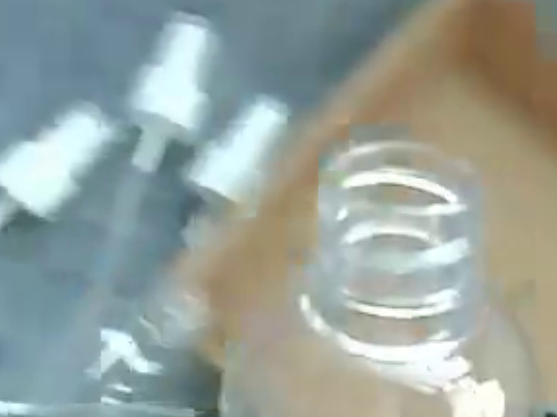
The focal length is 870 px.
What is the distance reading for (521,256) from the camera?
30.5cm

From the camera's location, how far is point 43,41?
13.18 inches

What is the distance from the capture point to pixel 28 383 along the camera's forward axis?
0.989 feet

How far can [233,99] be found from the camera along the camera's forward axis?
326mm

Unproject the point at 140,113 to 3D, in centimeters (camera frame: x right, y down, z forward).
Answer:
(-4.6, -3.2, 31.0)

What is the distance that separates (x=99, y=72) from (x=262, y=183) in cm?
9.0

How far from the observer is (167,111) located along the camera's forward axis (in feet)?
1.00

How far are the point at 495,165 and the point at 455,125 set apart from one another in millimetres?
21

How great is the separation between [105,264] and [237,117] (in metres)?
0.07

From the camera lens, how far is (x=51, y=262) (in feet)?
1.02

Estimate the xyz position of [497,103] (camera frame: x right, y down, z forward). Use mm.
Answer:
(81, -39, 320)

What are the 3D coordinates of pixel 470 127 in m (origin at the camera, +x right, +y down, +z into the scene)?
(0.070, -0.030, 0.318)

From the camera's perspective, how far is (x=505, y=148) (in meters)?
0.32

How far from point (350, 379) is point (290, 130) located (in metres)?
0.21

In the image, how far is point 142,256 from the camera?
1.023 feet

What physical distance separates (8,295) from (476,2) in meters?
0.19

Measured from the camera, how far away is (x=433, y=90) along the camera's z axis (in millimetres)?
322

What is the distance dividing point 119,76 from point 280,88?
0.188 feet
